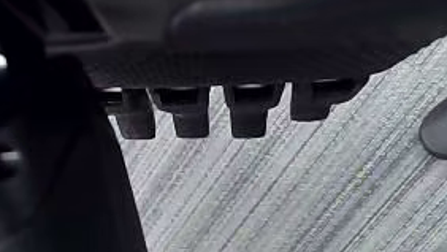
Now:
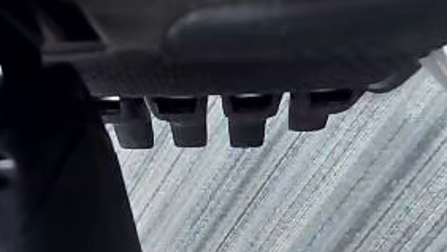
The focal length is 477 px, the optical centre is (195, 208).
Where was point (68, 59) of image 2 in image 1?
on the gripper
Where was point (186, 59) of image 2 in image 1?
on the gripper
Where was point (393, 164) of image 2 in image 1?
out of view
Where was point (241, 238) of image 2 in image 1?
out of view
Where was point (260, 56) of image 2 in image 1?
on the gripper
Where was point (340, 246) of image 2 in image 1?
out of view
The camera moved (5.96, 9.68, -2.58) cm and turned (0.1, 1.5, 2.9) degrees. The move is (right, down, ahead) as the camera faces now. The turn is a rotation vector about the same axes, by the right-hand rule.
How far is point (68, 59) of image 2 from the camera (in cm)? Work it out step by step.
In image 1: it moves with the camera, so can't triangulate
Depth by eye ~ 6.1 cm
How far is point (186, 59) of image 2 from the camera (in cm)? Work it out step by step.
In image 1: it moves with the camera, so can't triangulate
Depth by eye ~ 6.4 cm
